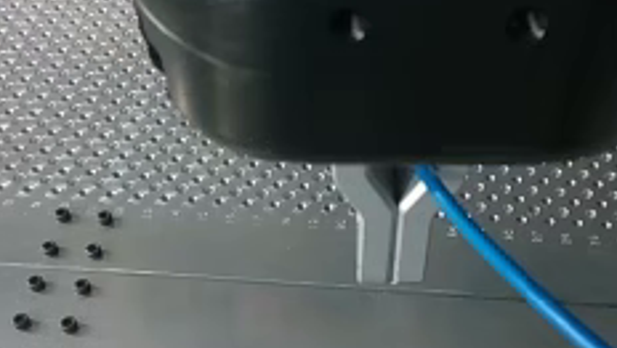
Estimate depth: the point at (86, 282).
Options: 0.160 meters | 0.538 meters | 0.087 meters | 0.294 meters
0.538 meters
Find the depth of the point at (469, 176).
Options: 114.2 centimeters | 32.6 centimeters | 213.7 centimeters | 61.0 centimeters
61.0 centimeters
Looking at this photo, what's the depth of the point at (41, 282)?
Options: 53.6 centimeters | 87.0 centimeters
53.6 centimeters
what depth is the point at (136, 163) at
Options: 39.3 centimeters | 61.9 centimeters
61.9 centimeters
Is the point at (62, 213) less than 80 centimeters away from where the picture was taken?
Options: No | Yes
Yes
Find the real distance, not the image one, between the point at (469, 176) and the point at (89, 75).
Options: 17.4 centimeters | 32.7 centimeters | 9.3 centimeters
32.7 centimeters
